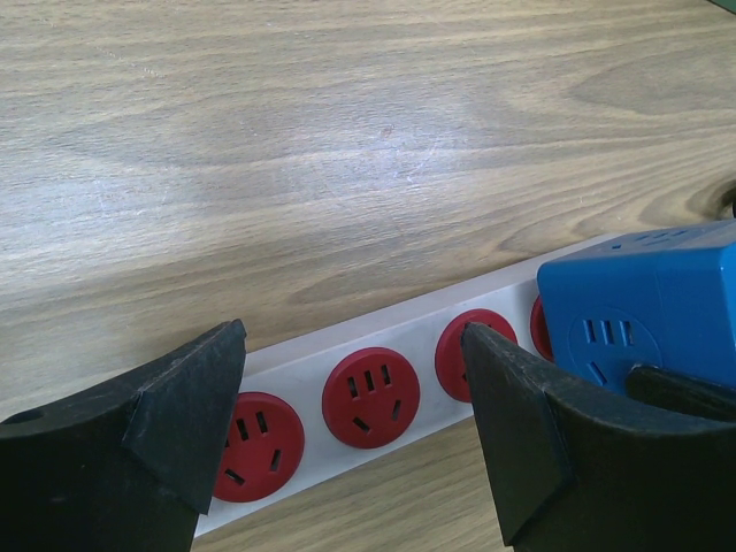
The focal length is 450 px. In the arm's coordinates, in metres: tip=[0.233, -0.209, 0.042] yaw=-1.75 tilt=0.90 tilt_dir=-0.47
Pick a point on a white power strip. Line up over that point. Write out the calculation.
White power strip: at (290, 370)
Going straight down, the gripper lands at: (336, 323)
Offset right in the image: about -0.020 m
Offset up in the image: about -0.013 m
Image right, in the arm's axes = (cos(yaw), sin(yaw)) = (cos(-1.75), sin(-1.75)) = (-0.178, -0.984)
Image up, in the arm's axes = (-sin(yaw), cos(yaw)) = (0.984, -0.178)
Move = offset right * image right + offset up * image up = -0.020 * (-0.178, -0.984) + (-0.013) * (0.984, -0.178) = (-0.009, 0.022) m
Goal = tip + move = (0.233, -0.209) + (-0.009, 0.022) = (0.224, -0.187) m
Distance to move = sqrt((-0.009)^2 + 0.022^2) = 0.024 m
Lined up before the move (within 0.02 m)? 0.024 >= 0.02, so no
